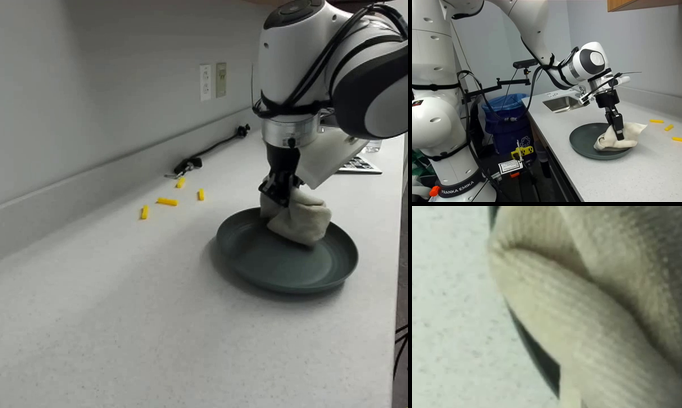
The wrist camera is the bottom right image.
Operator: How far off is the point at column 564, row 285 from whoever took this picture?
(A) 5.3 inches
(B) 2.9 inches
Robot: (A)
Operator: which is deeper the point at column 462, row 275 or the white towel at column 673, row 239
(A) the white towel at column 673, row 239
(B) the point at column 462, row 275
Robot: (B)
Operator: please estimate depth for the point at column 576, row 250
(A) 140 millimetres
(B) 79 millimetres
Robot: (A)
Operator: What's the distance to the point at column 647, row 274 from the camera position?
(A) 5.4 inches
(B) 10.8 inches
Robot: (A)
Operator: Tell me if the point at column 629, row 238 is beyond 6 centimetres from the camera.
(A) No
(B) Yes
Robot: (B)
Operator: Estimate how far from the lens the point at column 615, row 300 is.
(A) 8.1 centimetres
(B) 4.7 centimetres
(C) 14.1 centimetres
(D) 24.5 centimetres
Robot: (C)
